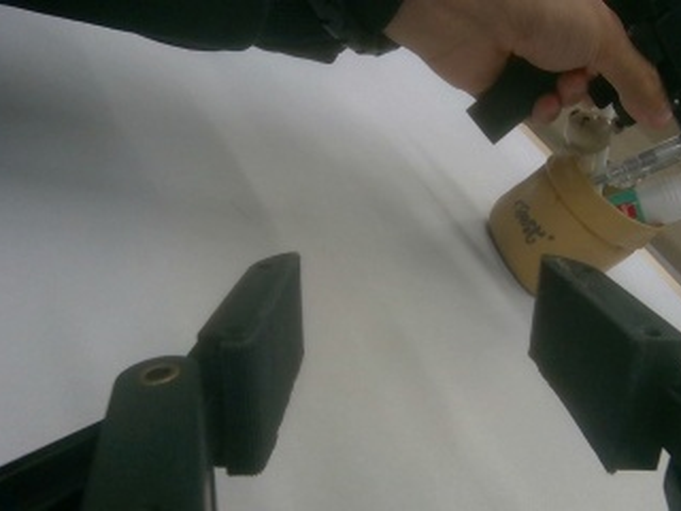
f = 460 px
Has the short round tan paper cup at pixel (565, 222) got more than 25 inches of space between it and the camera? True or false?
false
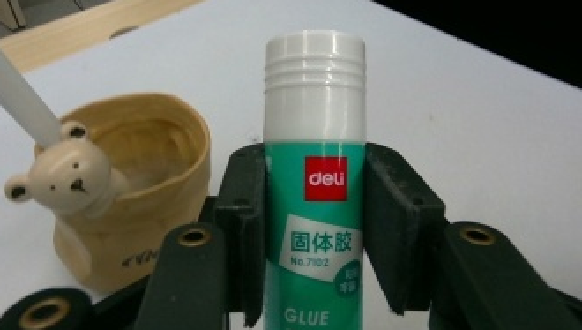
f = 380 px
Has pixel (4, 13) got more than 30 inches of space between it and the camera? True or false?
true
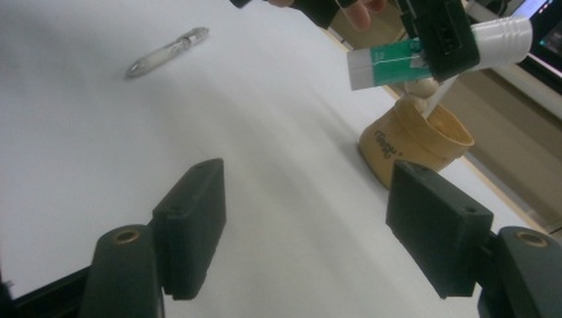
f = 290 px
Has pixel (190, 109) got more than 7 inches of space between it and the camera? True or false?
true
